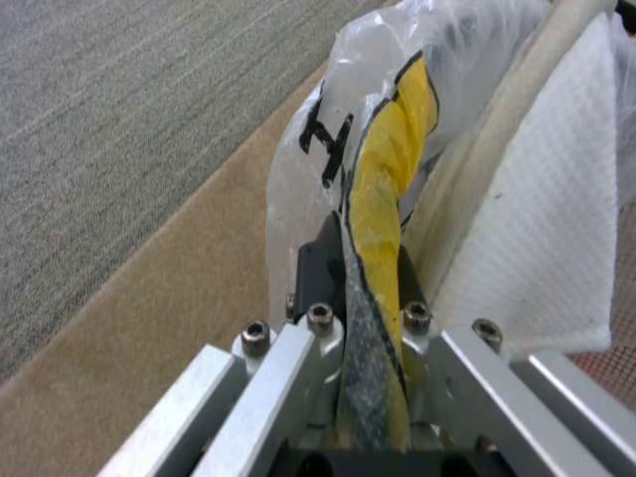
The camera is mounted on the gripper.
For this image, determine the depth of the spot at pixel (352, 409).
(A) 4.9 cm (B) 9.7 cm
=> B
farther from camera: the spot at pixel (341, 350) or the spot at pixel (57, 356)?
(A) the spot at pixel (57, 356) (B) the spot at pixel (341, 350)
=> A
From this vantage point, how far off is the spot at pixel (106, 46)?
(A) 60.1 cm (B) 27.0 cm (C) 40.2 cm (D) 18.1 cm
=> A
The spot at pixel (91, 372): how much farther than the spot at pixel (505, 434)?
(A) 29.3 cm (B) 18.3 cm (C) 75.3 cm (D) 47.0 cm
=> A
